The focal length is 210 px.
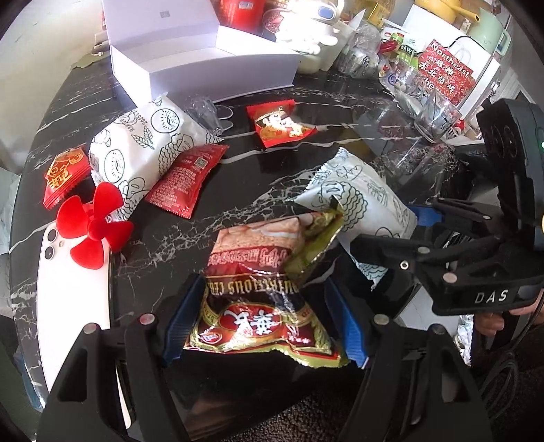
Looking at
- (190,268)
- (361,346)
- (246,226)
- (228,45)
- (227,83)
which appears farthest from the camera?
(228,45)

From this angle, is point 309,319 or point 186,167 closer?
point 309,319

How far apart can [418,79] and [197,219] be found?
2.246ft

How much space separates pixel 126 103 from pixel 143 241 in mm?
196

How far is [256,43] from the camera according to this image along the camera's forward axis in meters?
0.271

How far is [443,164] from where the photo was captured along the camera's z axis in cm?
33.1

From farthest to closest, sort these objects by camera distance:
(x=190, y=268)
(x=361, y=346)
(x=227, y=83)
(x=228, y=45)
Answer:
(x=228, y=45) → (x=227, y=83) → (x=190, y=268) → (x=361, y=346)

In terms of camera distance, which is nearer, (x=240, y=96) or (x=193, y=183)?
(x=193, y=183)

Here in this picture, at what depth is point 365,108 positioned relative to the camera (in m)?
0.326

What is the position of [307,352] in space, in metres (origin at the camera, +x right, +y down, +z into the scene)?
(0.016, 0.057, 0.079)

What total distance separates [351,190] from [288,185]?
65 mm

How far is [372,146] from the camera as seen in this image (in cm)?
25.6

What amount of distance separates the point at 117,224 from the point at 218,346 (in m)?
0.093

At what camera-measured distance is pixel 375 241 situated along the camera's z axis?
4.57 inches

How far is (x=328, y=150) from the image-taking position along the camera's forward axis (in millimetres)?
220

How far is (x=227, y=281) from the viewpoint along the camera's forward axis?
0.090m

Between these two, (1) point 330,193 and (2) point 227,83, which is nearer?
(1) point 330,193

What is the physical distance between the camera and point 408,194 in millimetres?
226

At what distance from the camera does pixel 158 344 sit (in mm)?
60

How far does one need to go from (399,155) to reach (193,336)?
13.05 inches

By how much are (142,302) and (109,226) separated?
5.0 centimetres

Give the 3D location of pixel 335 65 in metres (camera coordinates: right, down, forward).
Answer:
(0.159, -0.380, 0.403)

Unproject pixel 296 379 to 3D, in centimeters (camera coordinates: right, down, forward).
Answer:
(1.6, 10.0, 10.7)
